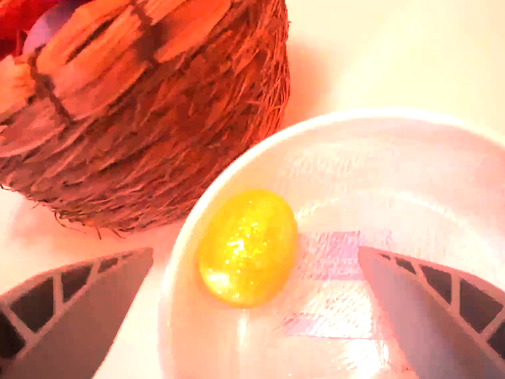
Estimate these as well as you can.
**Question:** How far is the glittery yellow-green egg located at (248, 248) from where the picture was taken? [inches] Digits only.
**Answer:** 4.3

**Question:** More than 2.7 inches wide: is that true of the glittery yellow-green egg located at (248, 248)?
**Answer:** no

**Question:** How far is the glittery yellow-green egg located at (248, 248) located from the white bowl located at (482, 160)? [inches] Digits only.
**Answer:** 3.5

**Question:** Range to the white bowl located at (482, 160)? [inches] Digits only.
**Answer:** 4.3

